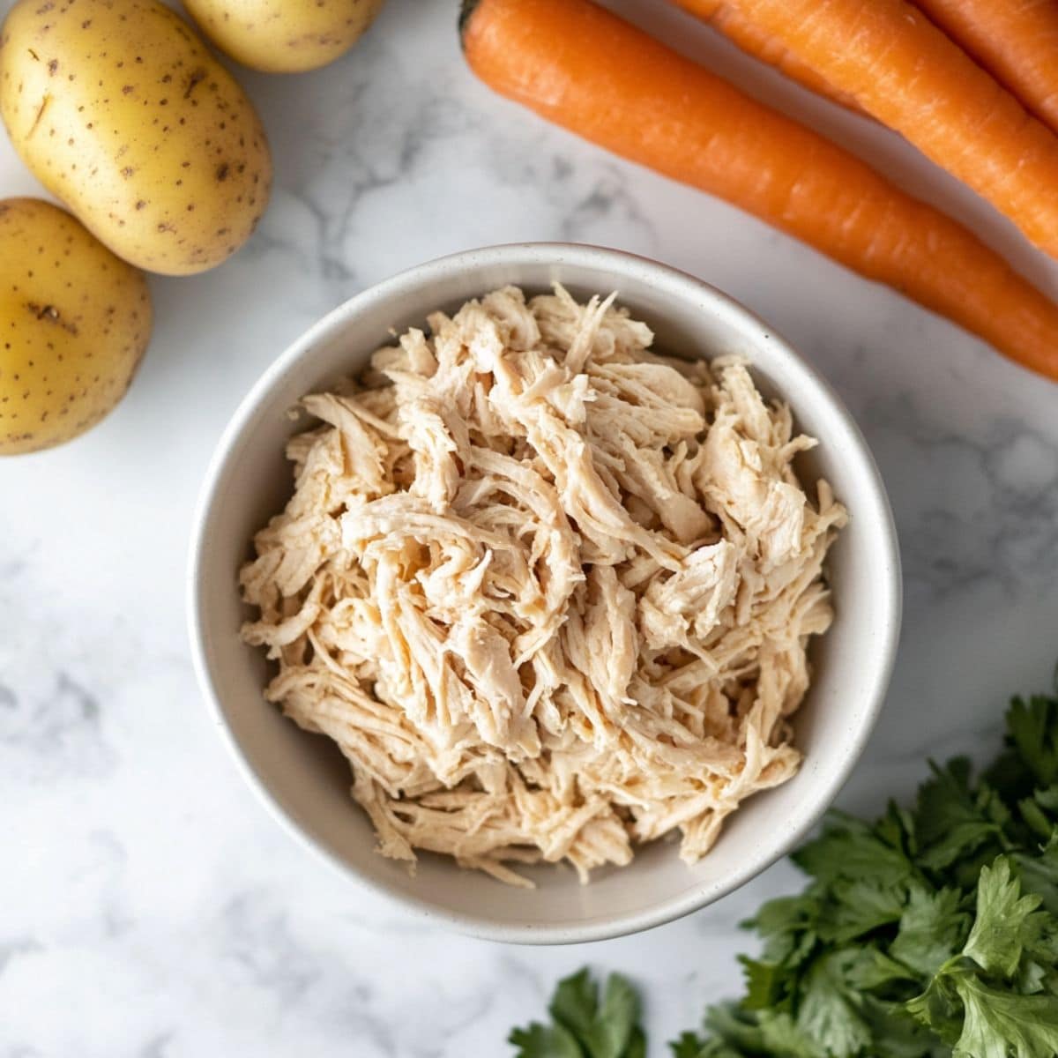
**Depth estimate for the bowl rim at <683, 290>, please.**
Approximately 365 mm

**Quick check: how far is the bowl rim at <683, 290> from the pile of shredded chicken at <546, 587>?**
Approximately 69 mm

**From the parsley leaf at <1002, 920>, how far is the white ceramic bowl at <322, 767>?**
Approximately 153 mm

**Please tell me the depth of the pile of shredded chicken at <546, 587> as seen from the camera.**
Approximately 361 mm

